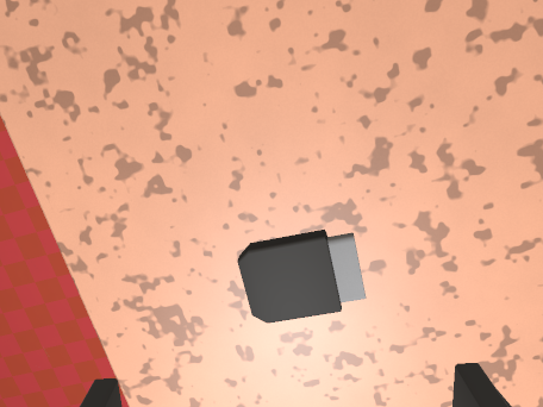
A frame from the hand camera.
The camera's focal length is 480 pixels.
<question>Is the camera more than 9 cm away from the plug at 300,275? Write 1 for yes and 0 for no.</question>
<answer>1</answer>
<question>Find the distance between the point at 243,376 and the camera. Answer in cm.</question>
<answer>Approximately 23.8 cm.</answer>
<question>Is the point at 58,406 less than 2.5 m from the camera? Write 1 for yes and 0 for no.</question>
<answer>1</answer>
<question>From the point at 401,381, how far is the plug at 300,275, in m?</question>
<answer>Approximately 0.078 m.</answer>
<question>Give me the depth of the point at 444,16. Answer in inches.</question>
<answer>The point at 444,16 sits about 7.1 in away.</answer>
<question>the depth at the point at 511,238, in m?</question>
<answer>Roughly 0.205 m from the viewpoint.</answer>
